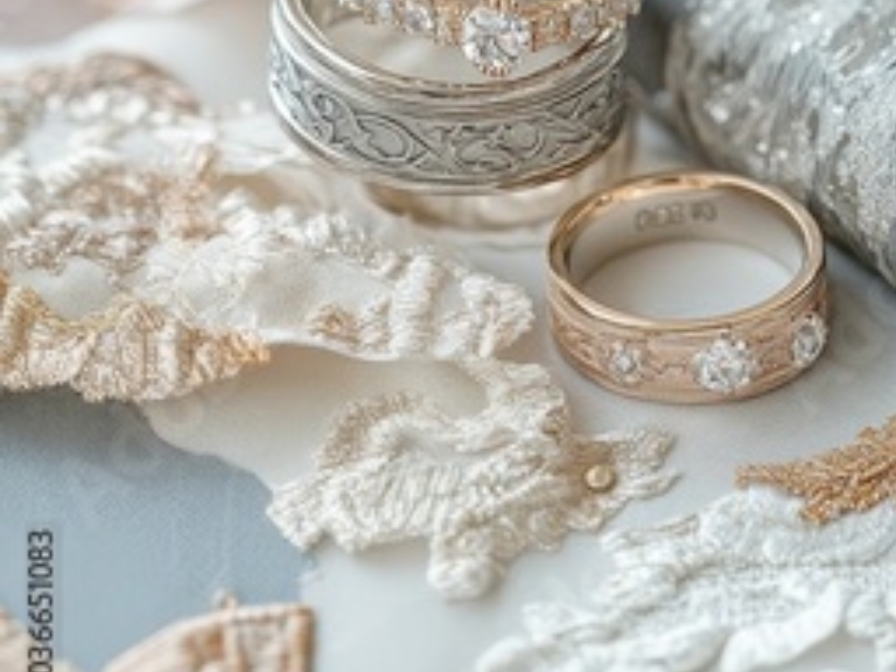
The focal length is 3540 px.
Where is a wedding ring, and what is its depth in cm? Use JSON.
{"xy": [435, 103], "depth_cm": 22.3}
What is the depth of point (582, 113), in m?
0.227
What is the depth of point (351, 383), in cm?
21.3
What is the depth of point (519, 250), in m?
0.228
